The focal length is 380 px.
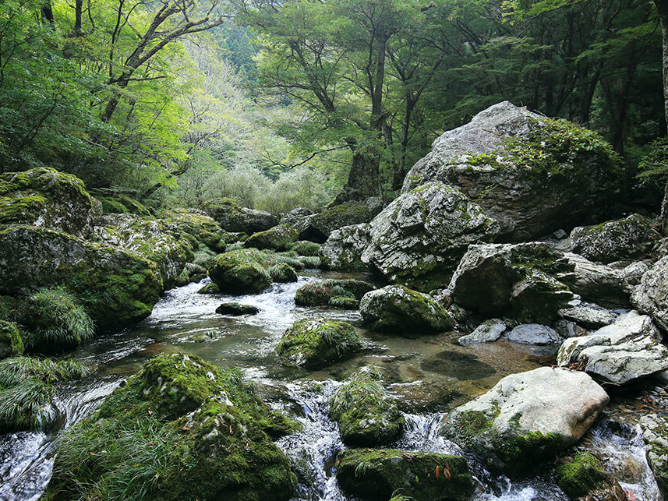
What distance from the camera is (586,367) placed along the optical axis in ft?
13.8

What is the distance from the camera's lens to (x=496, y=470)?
3.23 m

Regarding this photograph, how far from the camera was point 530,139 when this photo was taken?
34.9ft

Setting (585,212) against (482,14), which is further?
(482,14)

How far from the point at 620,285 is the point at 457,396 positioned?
4137 millimetres

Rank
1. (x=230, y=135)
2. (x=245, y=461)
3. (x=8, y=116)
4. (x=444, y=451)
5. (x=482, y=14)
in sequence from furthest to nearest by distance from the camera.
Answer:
(x=230, y=135)
(x=482, y=14)
(x=8, y=116)
(x=444, y=451)
(x=245, y=461)

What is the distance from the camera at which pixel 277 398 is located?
4396 mm

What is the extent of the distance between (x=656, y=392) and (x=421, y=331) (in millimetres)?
3482

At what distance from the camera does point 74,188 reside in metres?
8.00

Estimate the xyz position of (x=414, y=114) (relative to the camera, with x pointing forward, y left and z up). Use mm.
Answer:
(18699, -4031, 6785)

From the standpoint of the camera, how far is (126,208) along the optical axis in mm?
14012

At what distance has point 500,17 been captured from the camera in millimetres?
15380

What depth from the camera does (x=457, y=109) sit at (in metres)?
15.8

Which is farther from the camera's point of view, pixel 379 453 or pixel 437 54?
pixel 437 54

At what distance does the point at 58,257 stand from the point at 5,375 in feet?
9.17

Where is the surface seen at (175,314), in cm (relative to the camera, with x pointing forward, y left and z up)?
(831, 345, -139)

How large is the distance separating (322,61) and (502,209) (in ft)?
39.9

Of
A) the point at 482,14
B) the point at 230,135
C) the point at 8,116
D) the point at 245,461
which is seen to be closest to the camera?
the point at 245,461

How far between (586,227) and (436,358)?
6.57 m

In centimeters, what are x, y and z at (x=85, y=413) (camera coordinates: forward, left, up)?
(404, 262, -172)

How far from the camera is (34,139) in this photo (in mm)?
9386

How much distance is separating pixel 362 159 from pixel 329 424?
56.0ft

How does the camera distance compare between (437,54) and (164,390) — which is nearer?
(164,390)
